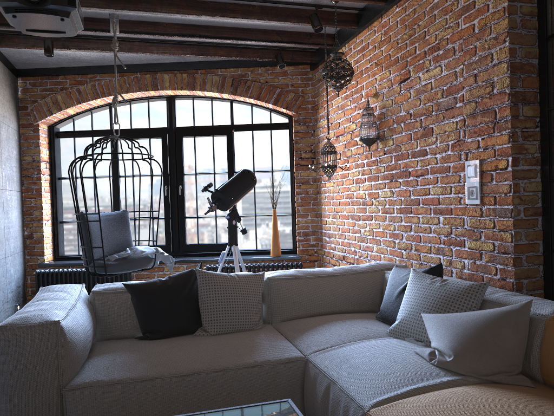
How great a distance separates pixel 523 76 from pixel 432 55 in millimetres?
759

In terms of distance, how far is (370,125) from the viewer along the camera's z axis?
12.7 feet

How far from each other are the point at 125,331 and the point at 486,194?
7.25 ft

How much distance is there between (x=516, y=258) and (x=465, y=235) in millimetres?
413

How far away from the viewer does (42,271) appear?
5.24 m

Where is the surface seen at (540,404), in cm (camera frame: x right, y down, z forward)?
(89, 65, 162)

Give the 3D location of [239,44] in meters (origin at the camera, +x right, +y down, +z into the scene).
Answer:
(-0.37, -1.68, 4.82)

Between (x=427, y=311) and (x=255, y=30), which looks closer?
(x=427, y=311)

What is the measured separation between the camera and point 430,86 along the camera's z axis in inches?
127

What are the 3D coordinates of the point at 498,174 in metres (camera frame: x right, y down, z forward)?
(1.21, -0.20, 2.63)

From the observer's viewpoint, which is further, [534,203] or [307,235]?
[307,235]

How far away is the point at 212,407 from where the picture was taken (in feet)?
7.24

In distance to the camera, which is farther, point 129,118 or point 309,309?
point 129,118

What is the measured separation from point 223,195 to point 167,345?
212 cm

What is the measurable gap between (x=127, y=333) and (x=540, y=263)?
233 cm

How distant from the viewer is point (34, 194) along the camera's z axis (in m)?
5.48

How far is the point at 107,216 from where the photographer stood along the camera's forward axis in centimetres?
418

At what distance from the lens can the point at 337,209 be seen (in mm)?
4825

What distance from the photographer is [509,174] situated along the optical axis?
2.55m

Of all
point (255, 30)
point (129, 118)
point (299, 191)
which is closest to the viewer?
point (255, 30)

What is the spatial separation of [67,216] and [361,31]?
133ft

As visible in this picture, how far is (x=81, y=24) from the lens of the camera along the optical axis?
2.86 m

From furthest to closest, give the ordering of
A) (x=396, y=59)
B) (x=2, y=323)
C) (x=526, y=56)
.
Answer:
1. (x=396, y=59)
2. (x=526, y=56)
3. (x=2, y=323)
